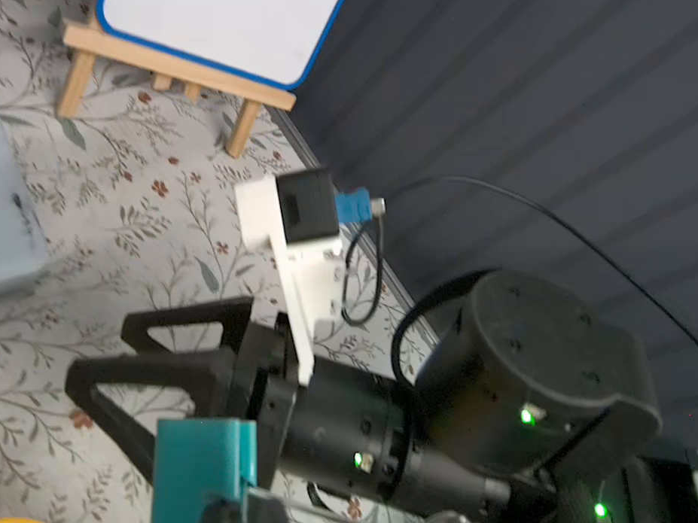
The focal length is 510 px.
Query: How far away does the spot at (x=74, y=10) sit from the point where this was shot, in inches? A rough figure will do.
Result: Roughly 18 in from the viewpoint.
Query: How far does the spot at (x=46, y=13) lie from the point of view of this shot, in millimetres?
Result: 441 mm or so.
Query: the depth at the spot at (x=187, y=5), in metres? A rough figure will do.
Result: Looks like 0.39 m.
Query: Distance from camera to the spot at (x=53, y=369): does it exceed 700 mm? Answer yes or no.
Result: no
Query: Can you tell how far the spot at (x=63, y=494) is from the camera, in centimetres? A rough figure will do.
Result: 29 cm.
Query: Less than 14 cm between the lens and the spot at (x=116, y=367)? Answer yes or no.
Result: no
